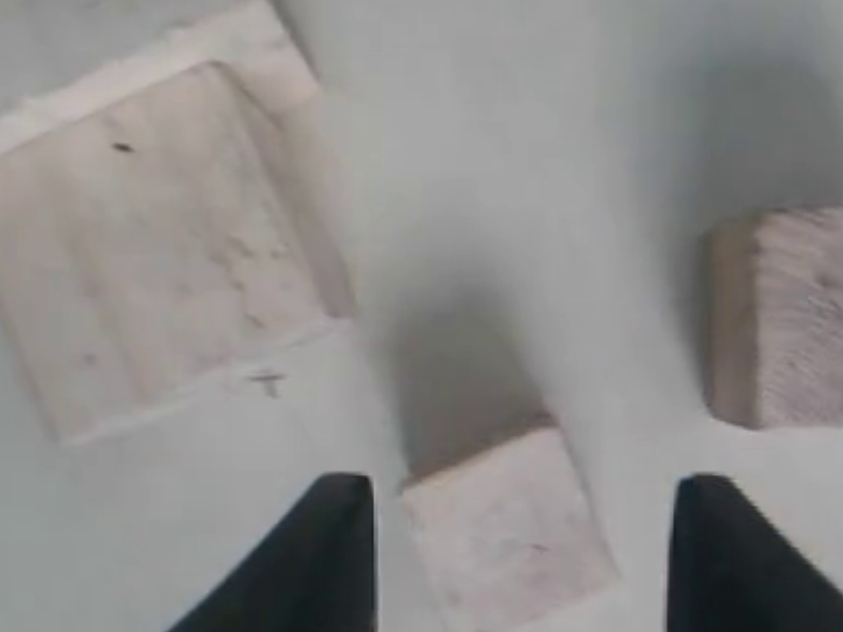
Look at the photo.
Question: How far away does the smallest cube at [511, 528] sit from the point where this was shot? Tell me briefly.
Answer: 236 mm from the camera.

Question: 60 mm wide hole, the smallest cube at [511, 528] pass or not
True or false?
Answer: true

